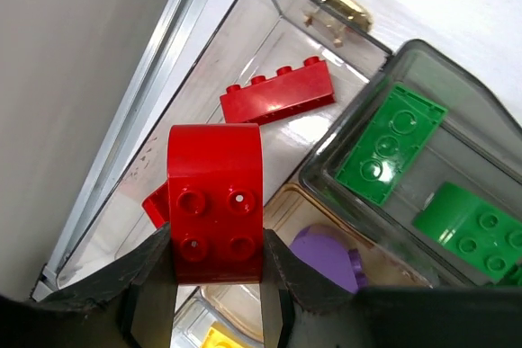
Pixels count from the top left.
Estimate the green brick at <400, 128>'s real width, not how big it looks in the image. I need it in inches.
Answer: 1.3
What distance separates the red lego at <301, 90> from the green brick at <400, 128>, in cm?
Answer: 6.1
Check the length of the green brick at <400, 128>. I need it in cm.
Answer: 6.3
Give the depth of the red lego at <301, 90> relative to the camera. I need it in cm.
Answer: 19.3
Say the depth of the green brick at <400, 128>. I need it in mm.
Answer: 199
